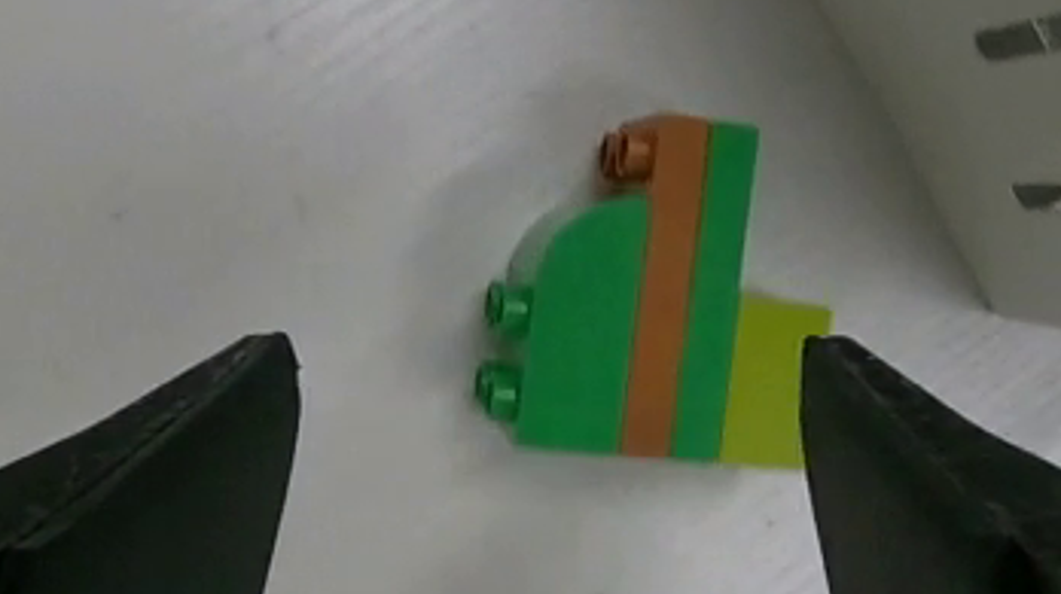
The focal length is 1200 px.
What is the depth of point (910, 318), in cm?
26.3
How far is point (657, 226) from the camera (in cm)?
21.8
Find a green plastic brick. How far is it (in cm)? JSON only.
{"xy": [733, 144], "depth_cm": 22.1}
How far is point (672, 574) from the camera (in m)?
0.253
